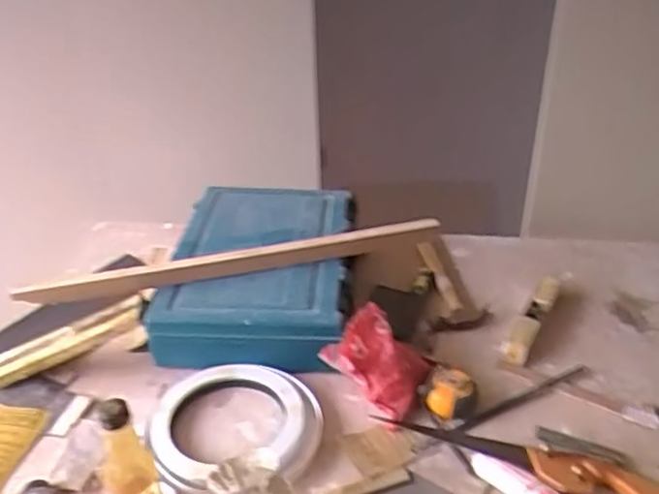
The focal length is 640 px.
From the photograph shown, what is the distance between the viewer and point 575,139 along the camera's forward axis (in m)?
1.47

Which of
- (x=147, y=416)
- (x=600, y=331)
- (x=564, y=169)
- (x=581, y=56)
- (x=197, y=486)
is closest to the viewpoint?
(x=197, y=486)

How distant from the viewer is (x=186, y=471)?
798 millimetres

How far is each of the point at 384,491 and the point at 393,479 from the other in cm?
1.9

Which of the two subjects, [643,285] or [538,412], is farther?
[643,285]

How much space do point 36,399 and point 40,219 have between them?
2.001 ft

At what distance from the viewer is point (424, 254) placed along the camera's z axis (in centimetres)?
108.4

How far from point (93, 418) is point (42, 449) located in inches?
2.87

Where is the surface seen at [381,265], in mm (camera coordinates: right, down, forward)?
(87, 32, 1078)

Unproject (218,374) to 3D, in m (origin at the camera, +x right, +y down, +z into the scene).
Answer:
(-0.162, 0.186, 0.933)

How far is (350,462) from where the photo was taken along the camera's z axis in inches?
32.22

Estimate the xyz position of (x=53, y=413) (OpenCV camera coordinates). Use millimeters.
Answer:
(-381, 229, 884)

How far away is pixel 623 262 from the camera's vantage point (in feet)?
3.73

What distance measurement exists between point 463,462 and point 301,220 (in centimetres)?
53.6

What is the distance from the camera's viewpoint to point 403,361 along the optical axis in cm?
90.0

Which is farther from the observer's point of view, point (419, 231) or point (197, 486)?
point (419, 231)

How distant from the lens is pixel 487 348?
0.98 metres

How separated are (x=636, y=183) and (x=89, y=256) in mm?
1279

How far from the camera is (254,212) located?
118.3 centimetres

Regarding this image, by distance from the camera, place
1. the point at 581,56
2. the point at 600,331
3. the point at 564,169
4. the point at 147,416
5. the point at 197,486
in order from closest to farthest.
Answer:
the point at 197,486
the point at 147,416
the point at 600,331
the point at 581,56
the point at 564,169

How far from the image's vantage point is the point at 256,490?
0.65m

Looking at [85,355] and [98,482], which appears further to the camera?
[85,355]

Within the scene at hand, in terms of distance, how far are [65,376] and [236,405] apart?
27.7cm
